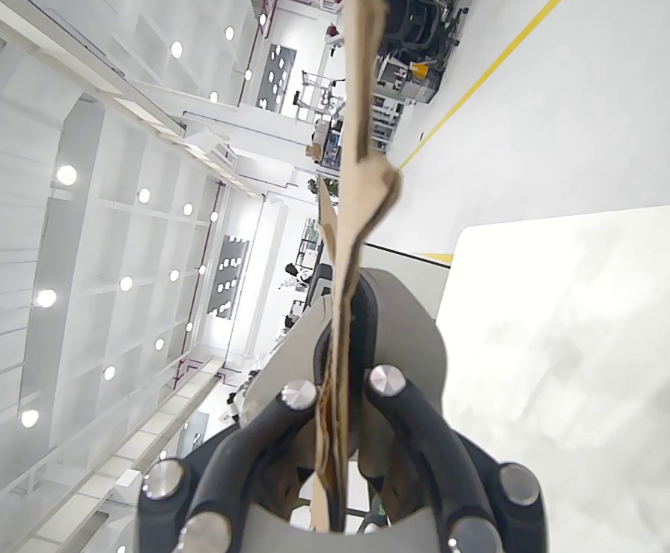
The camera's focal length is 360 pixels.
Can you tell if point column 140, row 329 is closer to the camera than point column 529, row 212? No
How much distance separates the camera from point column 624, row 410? 0.24m, roughly.
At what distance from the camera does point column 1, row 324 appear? That's 4.10m.
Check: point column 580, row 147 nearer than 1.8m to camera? Yes
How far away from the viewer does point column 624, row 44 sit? Close to 1.17m.
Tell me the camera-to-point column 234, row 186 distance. Roughly 7.44m.
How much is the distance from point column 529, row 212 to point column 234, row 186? It comes to 6.77m.
